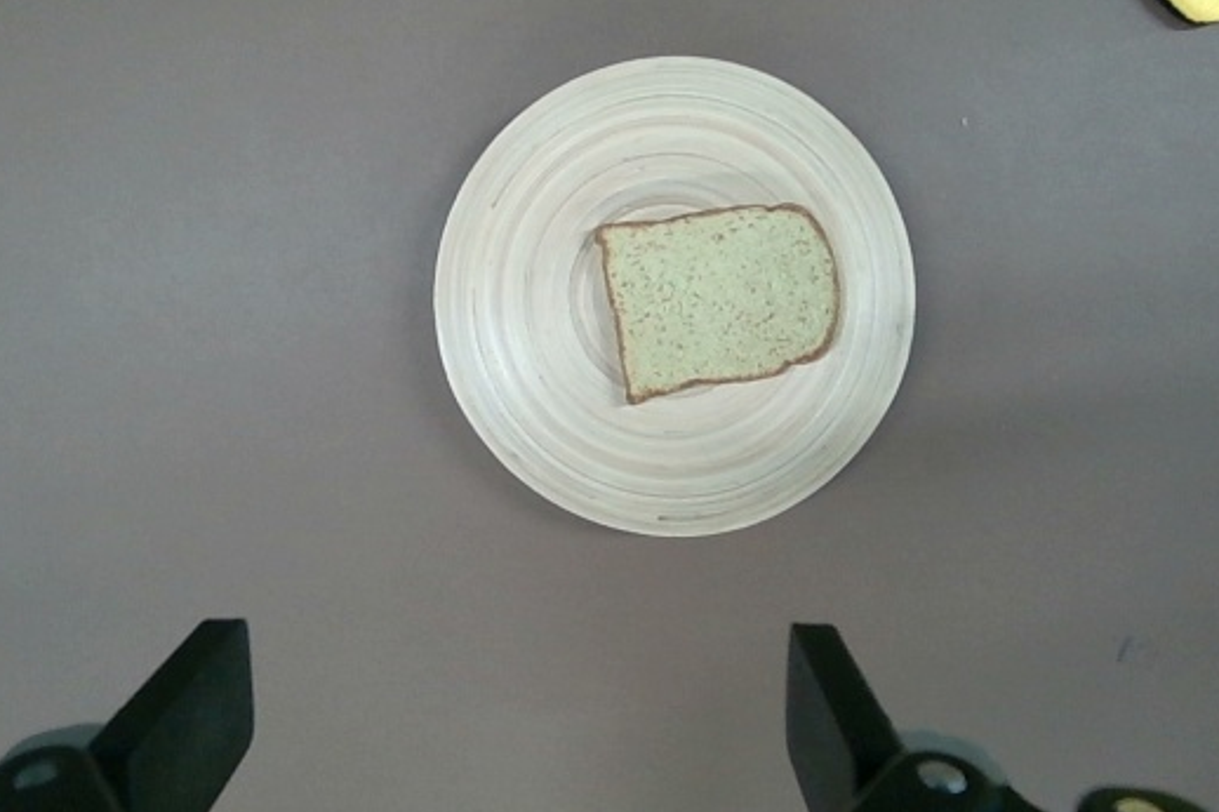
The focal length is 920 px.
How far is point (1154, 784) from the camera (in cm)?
63.0
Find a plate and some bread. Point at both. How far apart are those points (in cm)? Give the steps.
Plate: at (645, 140), depth: about 58.7 cm
Bread: at (723, 297), depth: about 58.1 cm
Difference across the image: about 11.3 cm
Depth difference = 58.7 - 58.1 = 0.6 cm
Total distance = sqrt(difference across the image^2 + depth difference^2) = sqrt(11.3^2 + 0.6^2) = 11.3 cm
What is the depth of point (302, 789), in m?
0.64
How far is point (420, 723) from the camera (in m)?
0.63
